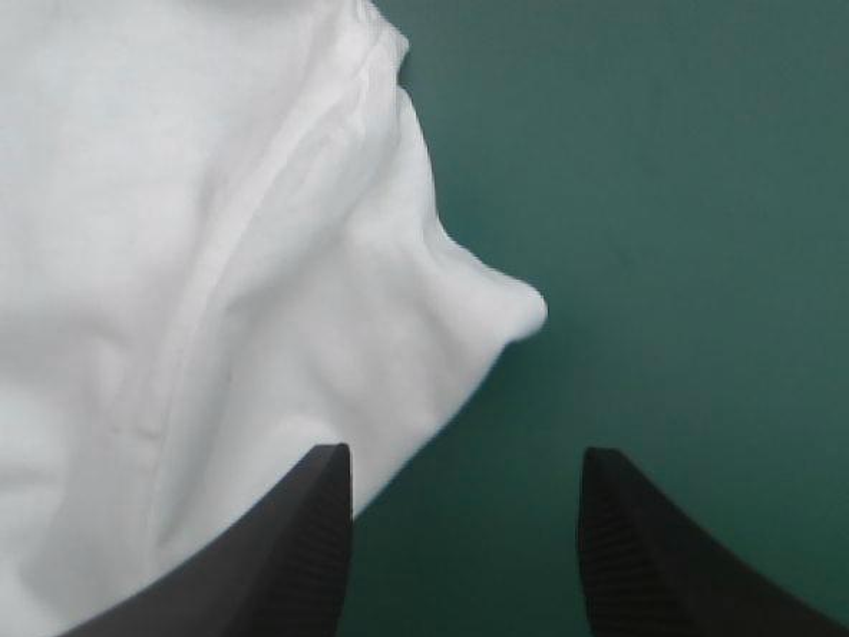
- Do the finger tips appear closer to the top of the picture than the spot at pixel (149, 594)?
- yes
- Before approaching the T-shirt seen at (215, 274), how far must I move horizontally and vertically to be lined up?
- 6.5 centimeters left; 1.6 centimeters up
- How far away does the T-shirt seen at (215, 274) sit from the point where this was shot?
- 18.6 centimeters
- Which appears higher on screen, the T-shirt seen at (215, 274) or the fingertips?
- the T-shirt seen at (215, 274)
